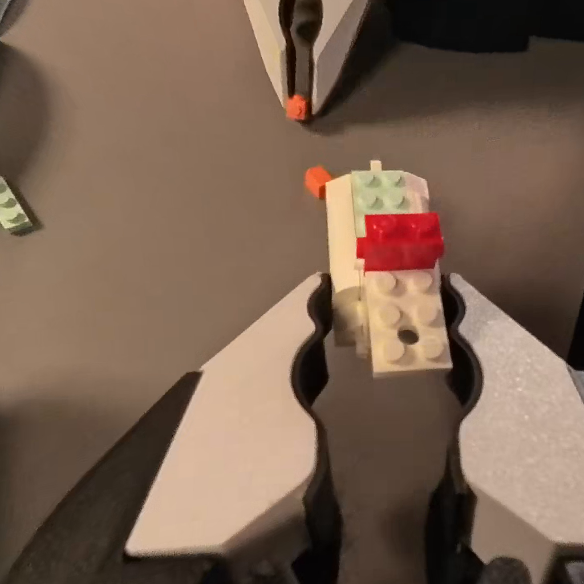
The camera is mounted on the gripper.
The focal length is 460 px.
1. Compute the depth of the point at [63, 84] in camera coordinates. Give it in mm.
238 mm
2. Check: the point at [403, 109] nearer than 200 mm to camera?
No
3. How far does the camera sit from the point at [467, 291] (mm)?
114 mm
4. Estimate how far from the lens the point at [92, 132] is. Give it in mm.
224 mm
